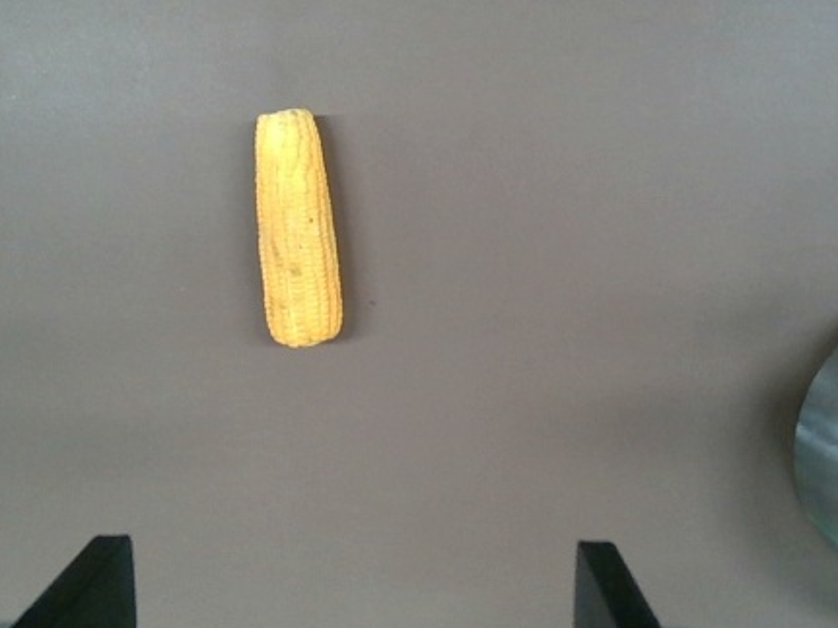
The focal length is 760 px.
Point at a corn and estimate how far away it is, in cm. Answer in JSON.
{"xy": [292, 183], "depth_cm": 46.9}
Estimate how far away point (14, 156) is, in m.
0.517
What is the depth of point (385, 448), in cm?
54.5
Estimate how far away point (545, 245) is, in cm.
51.4
